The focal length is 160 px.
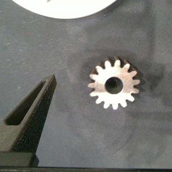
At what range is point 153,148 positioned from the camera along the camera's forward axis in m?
0.170

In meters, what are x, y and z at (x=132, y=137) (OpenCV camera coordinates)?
(0.052, 0.057, 0.168)

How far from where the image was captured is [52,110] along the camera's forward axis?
168 mm

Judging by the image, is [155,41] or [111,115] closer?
[155,41]

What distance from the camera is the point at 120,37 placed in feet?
0.448

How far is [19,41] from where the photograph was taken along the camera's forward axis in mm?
149

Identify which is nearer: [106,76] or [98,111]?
[106,76]

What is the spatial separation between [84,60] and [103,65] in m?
0.019

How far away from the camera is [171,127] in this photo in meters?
0.159

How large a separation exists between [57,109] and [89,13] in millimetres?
99

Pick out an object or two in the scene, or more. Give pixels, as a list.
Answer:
- loose planetary gear [114, 83]

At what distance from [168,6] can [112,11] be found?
0.155 feet

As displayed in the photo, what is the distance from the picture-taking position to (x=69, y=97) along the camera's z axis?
16.1 cm

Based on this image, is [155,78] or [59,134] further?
[59,134]

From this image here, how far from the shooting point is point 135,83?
0.405 feet

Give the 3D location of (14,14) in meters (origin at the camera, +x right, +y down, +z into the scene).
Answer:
(-0.062, -0.062, 0.142)

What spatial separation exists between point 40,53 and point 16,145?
0.322ft

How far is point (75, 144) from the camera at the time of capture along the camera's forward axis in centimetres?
17.9
